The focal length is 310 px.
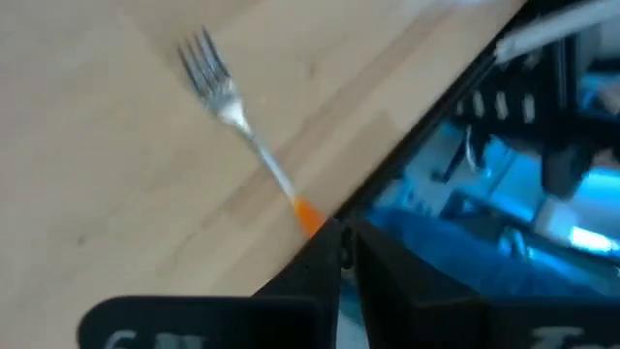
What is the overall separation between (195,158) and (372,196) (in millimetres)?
188

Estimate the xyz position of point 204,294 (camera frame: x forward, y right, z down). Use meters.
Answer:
(0.256, -0.088, 0.095)

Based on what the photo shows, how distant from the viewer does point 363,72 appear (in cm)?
28.7

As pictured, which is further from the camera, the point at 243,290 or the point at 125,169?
the point at 243,290

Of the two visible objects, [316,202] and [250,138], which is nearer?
[250,138]

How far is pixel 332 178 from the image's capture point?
0.302 metres

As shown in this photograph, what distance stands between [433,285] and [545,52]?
1.741 feet

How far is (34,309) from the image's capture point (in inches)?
7.48

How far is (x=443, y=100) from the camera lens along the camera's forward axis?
0.370 m

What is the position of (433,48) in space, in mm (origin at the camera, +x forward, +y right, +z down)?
(334, 129, -138)

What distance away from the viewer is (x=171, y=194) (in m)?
0.218

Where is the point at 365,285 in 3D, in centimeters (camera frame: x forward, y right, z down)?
(8.3, 1.4, 2.8)

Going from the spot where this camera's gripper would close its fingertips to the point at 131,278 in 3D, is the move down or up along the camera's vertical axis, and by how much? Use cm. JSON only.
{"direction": "down", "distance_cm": 5.2}

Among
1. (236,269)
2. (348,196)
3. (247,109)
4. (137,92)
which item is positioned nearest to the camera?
(137,92)

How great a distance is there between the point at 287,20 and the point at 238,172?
11.9 centimetres

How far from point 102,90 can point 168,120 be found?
3.9 centimetres

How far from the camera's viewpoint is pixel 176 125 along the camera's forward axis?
8.16 inches

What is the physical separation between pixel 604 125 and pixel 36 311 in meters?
0.691

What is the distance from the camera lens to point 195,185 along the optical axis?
22.6 centimetres

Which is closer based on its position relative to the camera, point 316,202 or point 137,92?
point 137,92

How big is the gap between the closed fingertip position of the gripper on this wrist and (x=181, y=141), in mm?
149

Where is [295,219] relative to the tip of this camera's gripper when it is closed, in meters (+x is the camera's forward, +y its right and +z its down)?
(0.179, -0.026, 0.019)

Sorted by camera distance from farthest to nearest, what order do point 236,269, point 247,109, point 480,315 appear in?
point 236,269
point 247,109
point 480,315

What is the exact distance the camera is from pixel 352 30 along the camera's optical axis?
26.7cm

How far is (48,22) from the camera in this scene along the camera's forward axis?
0.520 ft

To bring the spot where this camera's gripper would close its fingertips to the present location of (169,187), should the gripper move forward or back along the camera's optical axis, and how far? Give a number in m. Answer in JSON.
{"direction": "forward", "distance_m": 0.106}

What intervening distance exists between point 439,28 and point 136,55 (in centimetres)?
29.4
